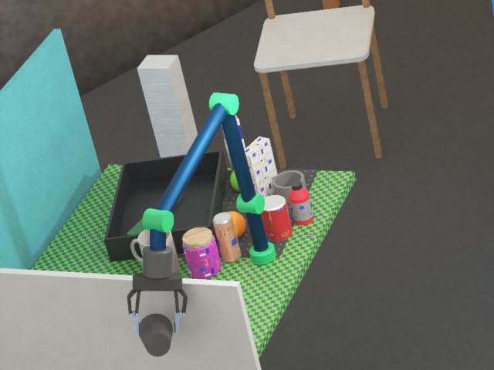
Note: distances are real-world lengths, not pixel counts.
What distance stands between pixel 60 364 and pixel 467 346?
166.4cm

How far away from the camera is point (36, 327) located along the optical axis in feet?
15.36

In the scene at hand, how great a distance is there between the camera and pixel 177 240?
4.92 m

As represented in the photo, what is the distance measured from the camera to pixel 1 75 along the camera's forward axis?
7603 millimetres

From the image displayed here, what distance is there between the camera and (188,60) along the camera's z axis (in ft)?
26.14

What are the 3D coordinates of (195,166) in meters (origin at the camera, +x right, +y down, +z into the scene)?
(-0.127, -0.045, 4.440)

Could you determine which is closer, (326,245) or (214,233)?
(214,233)

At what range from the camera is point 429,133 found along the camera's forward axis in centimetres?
703.9

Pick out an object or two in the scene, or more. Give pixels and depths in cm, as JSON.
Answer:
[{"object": "cup", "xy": [156, 334], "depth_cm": 435.7}, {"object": "can", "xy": [276, 219], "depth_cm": 485.0}]

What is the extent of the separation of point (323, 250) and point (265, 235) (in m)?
1.73

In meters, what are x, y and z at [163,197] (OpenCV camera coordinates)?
(-0.203, 0.031, 4.370)

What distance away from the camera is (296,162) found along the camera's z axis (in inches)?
277.83

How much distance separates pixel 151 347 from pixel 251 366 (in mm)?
277

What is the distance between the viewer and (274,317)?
4.61m

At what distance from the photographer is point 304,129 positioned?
7.26 m

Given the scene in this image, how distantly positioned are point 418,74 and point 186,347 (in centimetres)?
317.1

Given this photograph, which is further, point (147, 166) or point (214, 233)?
point (147, 166)

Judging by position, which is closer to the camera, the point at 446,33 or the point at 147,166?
the point at 147,166
